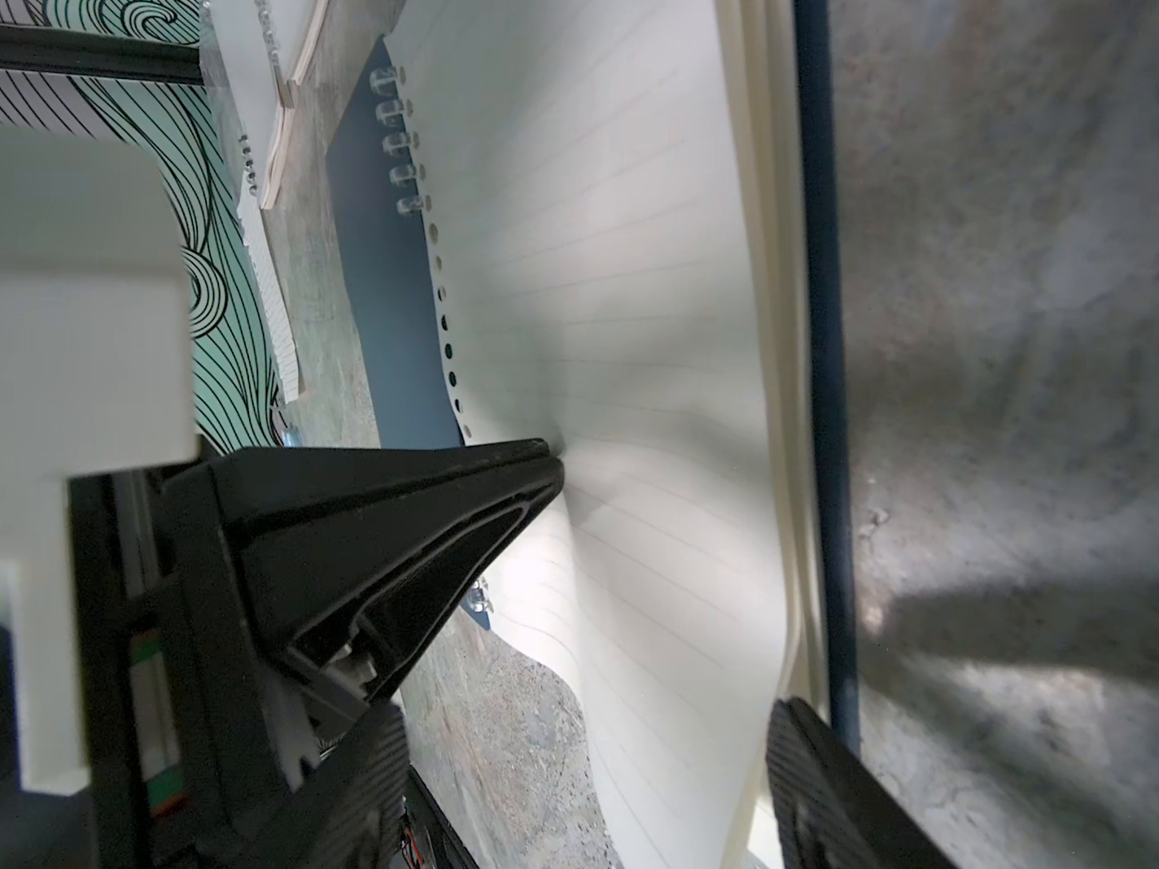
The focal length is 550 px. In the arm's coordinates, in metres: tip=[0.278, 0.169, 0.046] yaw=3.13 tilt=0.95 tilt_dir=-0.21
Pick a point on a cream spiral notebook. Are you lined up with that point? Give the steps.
Cream spiral notebook: pixel (596, 60)
Going straight down, the gripper lands at: (737, 630)
Gap right in the image ≈ -0.037 m
Gap up in the image ≈ 0.108 m
Image right, in the arm's axes = (cos(yaw), sin(yaw)) = (cos(3.13), sin(3.13)) = (-1.000, 0.012)
Image up, in the arm's axes = (-sin(yaw), cos(yaw)) = (-0.012, -1.000)
Move = gap right × image right + gap up × image up = -0.037 × (-1.000, 0.012) + 0.108 × (-0.012, -1.000) = (0.036, -0.108) m
Target = tip + move = (0.278, 0.169) + (0.036, -0.108) = (0.314, 0.061) m
Distance to move = √(0.036² + (-0.108)²) = 0.114 m
Lined up (within 0.02 m)? 0.114 ≥ 0.02, so no
